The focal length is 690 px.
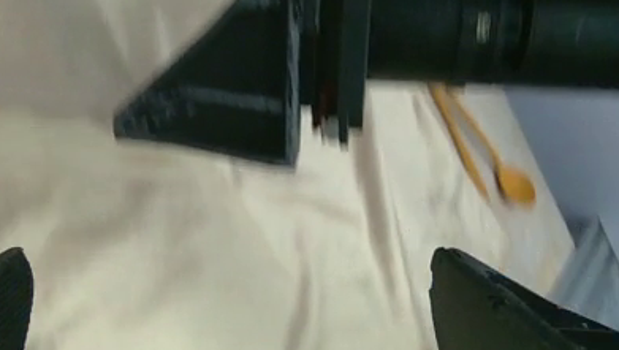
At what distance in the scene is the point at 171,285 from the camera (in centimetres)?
36.9

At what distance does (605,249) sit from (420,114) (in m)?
0.34

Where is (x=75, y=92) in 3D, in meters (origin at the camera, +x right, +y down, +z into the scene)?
(-0.126, -0.044, 0.354)

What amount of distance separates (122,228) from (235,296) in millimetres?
83

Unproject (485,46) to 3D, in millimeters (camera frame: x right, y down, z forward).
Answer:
(63, -47, 258)

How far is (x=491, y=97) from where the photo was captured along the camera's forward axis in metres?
0.70

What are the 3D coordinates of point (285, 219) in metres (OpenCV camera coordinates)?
(-0.017, 0.029, 0.448)

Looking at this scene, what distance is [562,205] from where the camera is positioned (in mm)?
816

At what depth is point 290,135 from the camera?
0.25m

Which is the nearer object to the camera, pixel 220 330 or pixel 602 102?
pixel 220 330

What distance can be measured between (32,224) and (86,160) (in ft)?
0.15

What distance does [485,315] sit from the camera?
0.12 m

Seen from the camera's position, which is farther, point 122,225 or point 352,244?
point 352,244

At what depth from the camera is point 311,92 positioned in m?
0.26

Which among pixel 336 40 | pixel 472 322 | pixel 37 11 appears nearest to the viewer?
pixel 472 322

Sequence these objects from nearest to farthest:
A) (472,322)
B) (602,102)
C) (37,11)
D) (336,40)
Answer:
(472,322) < (336,40) < (37,11) < (602,102)

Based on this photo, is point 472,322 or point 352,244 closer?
point 472,322

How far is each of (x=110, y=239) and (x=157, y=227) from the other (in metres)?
0.03

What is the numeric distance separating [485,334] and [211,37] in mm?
172

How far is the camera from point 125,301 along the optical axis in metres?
0.35

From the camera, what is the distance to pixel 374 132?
544mm

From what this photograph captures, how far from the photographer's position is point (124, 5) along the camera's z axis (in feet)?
1.29

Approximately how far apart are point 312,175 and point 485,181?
234 mm
